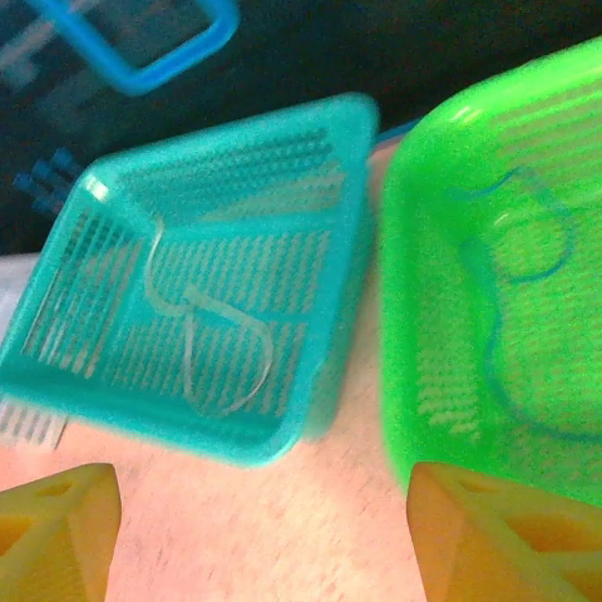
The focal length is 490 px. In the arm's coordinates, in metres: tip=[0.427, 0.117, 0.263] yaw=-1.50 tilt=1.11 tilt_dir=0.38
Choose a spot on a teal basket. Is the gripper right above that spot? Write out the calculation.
Teal basket: at (184, 316)
Where the gripper would land: (500, 567)
Gap right in the image ≈ -0.238 m
Gap up in the image ≈ 0.236 m
Image right, in the arm's axes = (cos(yaw), sin(yaw)) = (cos(-1.50), sin(-1.50)) = (0.071, -0.997)
Image up, in the arm's axes = (-sin(yaw), cos(yaw)) = (0.997, 0.071)
Move = gap right · image right + gap up · image up = -0.238 · (0.071, -0.997) + 0.236 · (0.997, 0.071) = (0.218, 0.254) m
Target = tip + move = (0.427, 0.117) + (0.218, 0.254) = (0.645, 0.371) m
Distance to move = √(0.218² + 0.254²) = 0.335 m
Lined up (within 0.02 m)? 0.335 ≥ 0.02, so no
